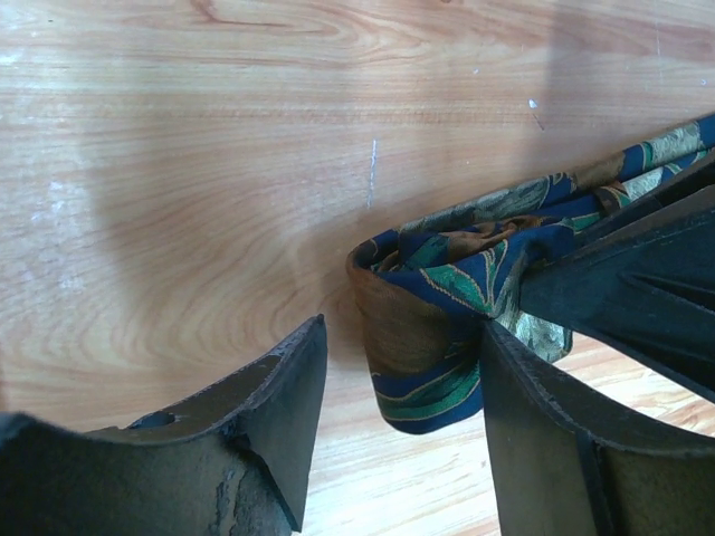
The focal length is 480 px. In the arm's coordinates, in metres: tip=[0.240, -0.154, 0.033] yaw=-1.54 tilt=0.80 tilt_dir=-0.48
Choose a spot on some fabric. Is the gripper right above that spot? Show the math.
Fabric: pixel (436, 270)
Going straight down, the gripper lands at: (403, 329)
Error right in the image ≈ 0.006 m
Error up in the image ≈ 0.020 m
Image right, in the arm's axes = (cos(yaw), sin(yaw)) = (cos(-1.54), sin(-1.54)) = (0.031, -1.000)
Image up, in the arm's axes = (-sin(yaw), cos(yaw)) = (1.000, 0.031)
Move = error right × image right + error up × image up = 0.006 × (0.031, -1.000) + 0.020 × (1.000, 0.031) = (0.020, -0.005) m
New position = tip + move = (0.240, -0.154) + (0.020, -0.005) = (0.260, -0.159) m
Length of the move = √(0.020² + (-0.005)²) = 0.021 m
Lined up (within 0.02 m)? 0.021 ≥ 0.02, so no
